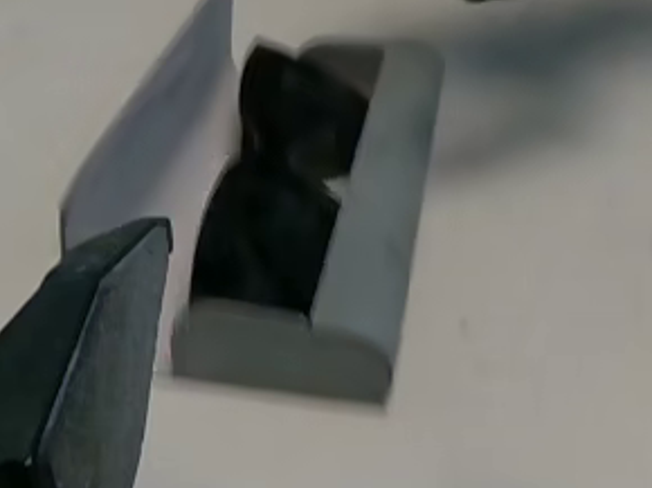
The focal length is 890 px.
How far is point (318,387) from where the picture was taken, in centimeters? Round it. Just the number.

22

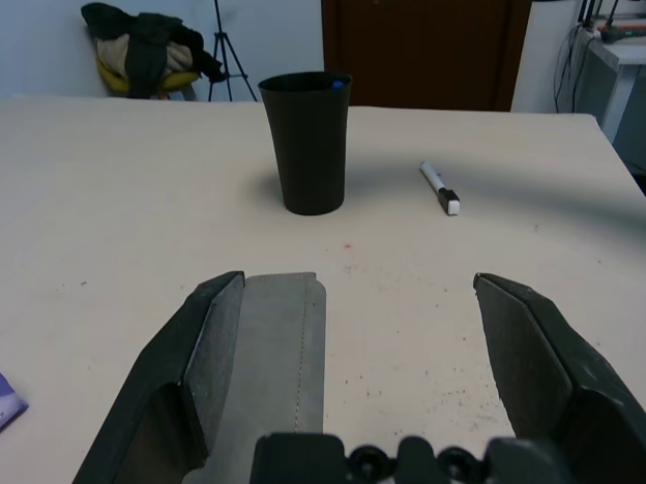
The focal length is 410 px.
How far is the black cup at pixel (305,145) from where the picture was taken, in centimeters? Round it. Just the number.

34

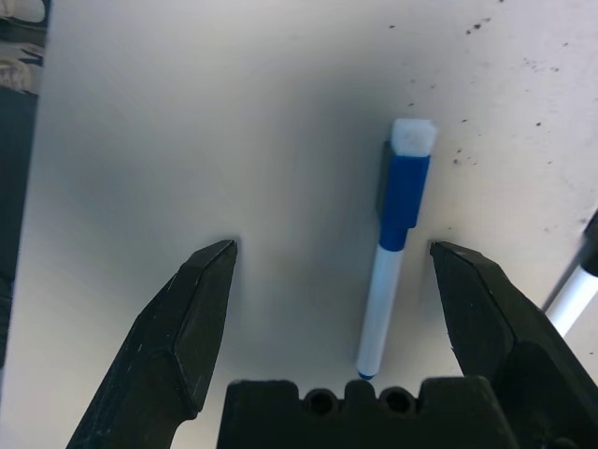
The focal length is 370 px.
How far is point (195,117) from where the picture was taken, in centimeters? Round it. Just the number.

10

